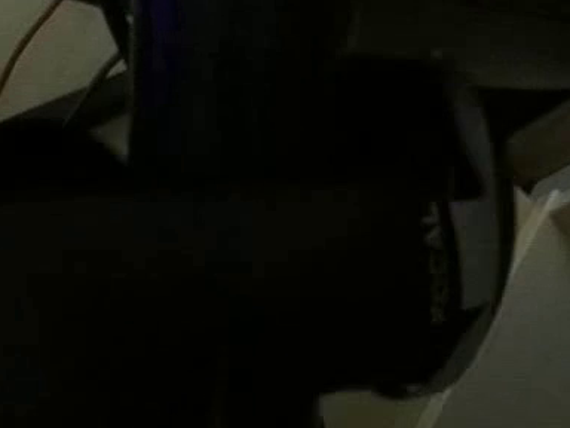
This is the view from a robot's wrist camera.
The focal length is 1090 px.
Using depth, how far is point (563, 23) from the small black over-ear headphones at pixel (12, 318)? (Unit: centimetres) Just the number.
28.1

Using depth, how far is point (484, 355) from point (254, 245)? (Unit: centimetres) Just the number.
47.1

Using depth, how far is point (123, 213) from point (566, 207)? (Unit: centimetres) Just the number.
53.3

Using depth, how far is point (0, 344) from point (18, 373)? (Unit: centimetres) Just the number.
0.5

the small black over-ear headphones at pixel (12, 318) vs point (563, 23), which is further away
point (563, 23)

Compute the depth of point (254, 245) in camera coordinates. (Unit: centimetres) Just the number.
16.9

